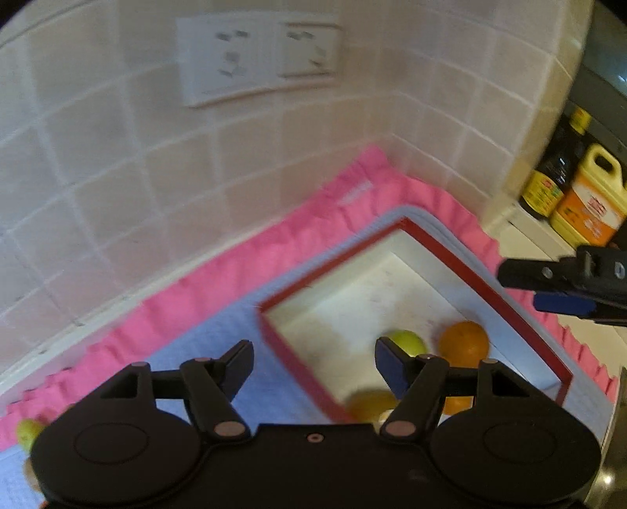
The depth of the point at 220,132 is 9.6 inches.
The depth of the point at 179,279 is 12.4 inches.
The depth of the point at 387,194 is 15.9 inches.
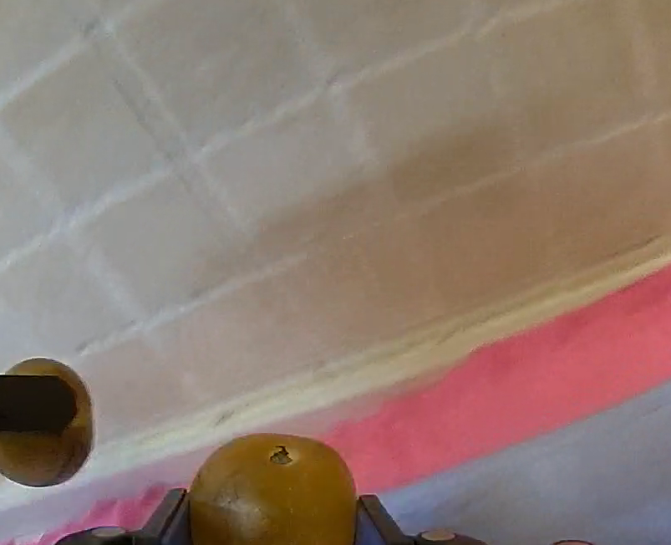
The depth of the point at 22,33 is 10.5 inches.
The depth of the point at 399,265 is 13.8 inches.
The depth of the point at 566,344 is 13.0 inches.
